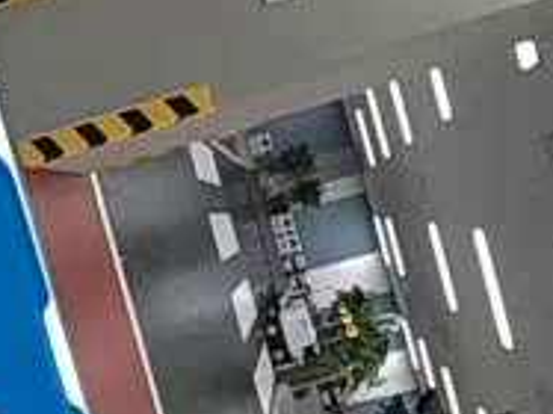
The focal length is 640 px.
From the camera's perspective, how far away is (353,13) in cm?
243.7

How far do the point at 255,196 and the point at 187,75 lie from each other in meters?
8.02

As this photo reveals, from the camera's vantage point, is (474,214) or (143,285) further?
(474,214)

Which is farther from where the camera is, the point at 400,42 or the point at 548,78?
the point at 548,78

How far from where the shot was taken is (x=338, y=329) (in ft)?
34.19

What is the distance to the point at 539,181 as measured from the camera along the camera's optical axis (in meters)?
4.83

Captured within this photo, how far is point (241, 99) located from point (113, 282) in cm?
136.9

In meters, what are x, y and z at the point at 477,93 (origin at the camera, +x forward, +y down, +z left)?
(5.590, -0.942, -1.659)

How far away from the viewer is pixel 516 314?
6373 millimetres

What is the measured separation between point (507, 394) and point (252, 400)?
9.812ft

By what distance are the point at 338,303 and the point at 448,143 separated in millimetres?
4331

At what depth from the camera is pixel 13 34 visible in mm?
2516

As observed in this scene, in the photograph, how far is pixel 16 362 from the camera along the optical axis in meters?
0.47

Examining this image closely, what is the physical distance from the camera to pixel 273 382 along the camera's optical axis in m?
8.71

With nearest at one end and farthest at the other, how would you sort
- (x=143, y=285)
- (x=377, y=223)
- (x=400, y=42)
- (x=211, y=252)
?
(x=400, y=42), (x=143, y=285), (x=211, y=252), (x=377, y=223)

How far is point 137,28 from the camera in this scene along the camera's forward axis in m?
2.49

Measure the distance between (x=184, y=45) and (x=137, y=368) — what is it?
5.606 feet

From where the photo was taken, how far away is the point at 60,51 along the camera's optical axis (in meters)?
2.50

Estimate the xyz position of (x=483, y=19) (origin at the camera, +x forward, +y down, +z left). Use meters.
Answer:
(2.461, -0.683, -0.747)

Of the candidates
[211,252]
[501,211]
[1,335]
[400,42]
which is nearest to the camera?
[1,335]

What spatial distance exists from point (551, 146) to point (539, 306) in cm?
182.3

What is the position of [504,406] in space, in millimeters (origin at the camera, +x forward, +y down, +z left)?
(7735, 2381, -2681)

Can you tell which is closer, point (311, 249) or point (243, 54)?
point (243, 54)
